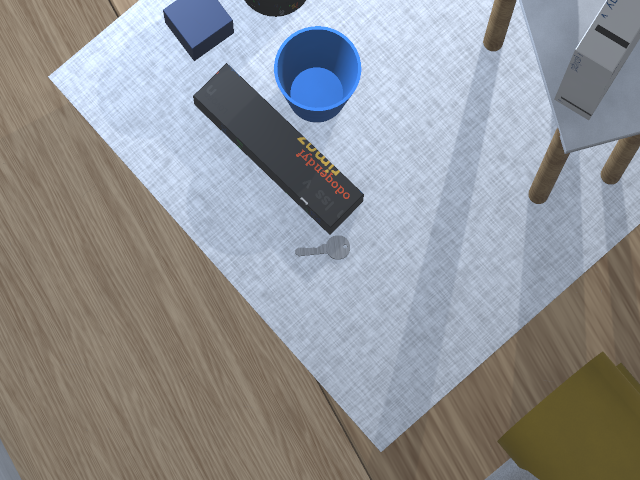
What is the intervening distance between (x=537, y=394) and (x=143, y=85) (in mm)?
478

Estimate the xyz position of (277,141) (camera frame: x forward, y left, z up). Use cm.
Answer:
(240.1, 4.0, 9.3)

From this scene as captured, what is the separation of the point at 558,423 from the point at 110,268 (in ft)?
5.201

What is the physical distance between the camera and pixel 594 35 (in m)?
2.001

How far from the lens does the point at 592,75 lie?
6.676 feet

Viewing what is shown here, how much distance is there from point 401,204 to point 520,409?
22.5 cm

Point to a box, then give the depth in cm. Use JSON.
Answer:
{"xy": [278, 149], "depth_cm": 239.9}

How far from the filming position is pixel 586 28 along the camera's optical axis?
217.4cm

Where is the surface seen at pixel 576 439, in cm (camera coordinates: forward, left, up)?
(160.9, -16.2, -12.6)

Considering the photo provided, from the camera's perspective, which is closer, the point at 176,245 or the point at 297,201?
the point at 297,201

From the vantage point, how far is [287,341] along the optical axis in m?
2.404

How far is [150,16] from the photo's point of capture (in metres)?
2.460

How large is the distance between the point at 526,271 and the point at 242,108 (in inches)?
12.21

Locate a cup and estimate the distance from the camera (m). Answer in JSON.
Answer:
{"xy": [317, 72], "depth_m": 2.448}

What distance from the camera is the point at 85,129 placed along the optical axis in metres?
3.173

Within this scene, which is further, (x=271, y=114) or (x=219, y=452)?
(x=219, y=452)

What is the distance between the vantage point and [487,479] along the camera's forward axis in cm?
167.6

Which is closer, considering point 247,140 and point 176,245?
point 247,140

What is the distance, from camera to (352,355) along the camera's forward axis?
2.402 meters
